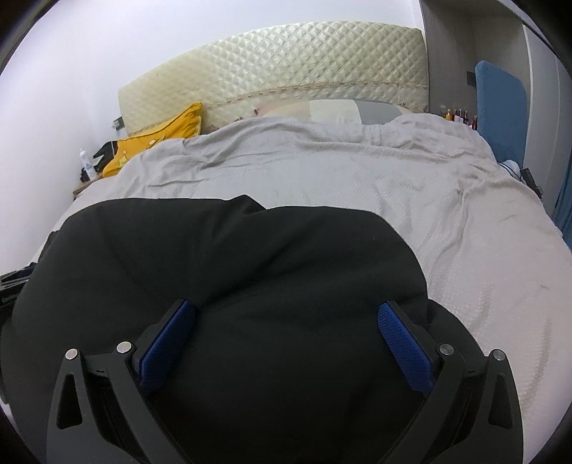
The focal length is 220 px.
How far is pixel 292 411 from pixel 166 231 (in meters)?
0.13

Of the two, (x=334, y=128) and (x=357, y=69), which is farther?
(x=357, y=69)

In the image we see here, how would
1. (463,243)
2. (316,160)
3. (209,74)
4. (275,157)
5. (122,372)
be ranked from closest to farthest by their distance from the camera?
(122,372) < (463,243) < (316,160) < (275,157) < (209,74)

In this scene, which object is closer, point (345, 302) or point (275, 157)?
point (345, 302)

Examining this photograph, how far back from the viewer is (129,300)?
0.375 feet

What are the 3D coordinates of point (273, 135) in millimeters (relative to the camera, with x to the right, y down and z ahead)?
(-30, -274, 542)

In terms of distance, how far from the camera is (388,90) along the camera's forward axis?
78.2 centimetres

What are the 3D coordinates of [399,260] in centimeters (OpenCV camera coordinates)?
(7.2, 1.4, 12.4)

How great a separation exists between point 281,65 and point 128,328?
1.10 m

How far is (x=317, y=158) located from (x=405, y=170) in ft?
0.65

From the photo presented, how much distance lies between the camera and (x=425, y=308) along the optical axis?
0.360 feet

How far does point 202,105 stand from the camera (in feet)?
3.02

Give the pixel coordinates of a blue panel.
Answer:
[501,106]

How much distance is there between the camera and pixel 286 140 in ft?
1.75

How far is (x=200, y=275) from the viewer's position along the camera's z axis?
0.12 m

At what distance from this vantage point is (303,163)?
467 mm

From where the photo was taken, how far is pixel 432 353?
0.06 m

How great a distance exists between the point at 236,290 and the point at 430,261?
0.751 ft

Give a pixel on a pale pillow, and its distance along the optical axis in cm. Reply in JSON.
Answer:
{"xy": [332, 110], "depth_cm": 65.5}
